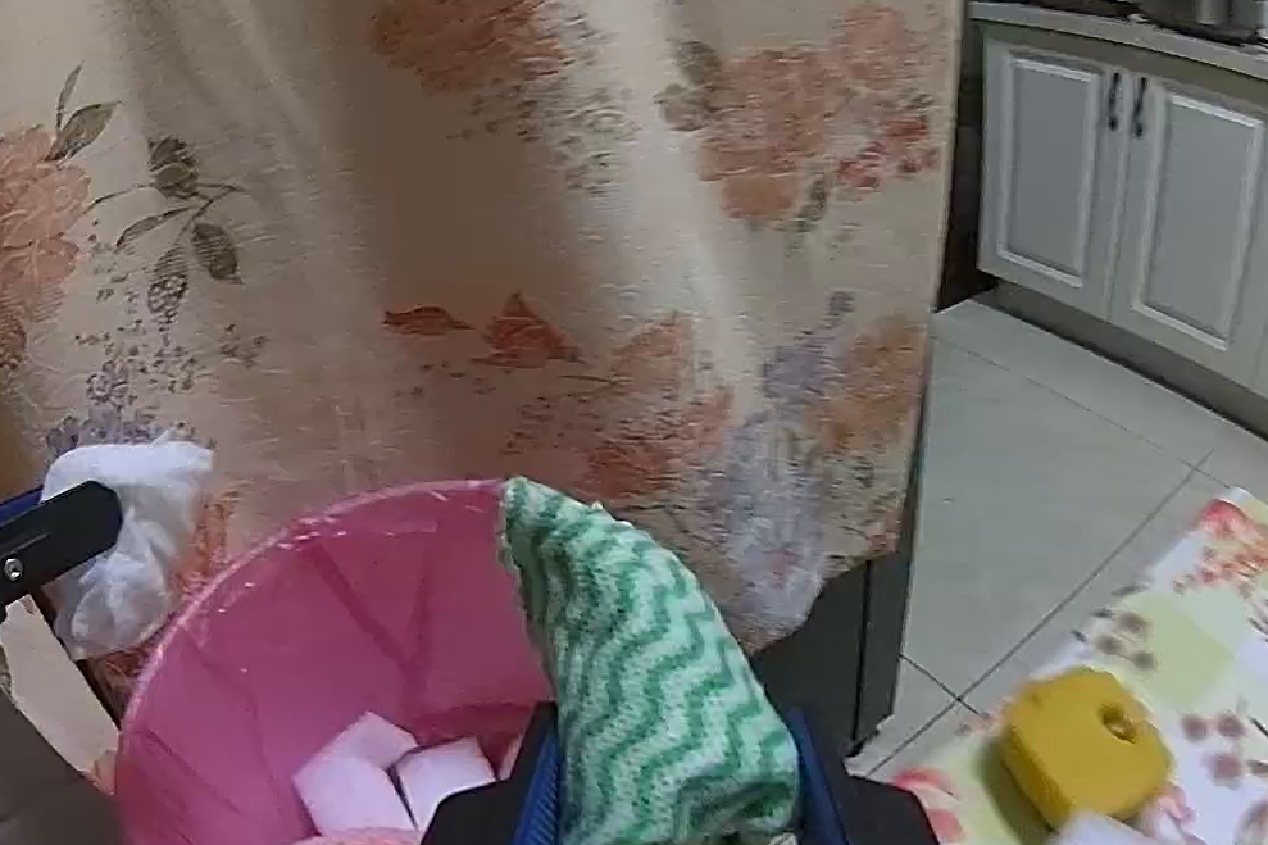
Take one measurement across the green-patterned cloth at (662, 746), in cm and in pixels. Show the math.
True size ≈ 3.3 cm
Edges: (560, 750), (794, 743)
Size in the image = √((794 - 560)² + (750 - 743)²) = 234 px
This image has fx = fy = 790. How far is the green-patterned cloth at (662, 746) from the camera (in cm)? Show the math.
Distance from the camera = focal length · true size / size in the image = 790 · 3.3 / 234 = 11.1 cm
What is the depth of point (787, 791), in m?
0.106
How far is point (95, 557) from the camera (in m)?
0.166
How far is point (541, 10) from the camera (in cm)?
27.5
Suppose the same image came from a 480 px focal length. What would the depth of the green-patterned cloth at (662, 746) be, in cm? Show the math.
Distance from the camera = focal length · true size / size in the image = 480 · 3.3 / 234 = 6.8 cm
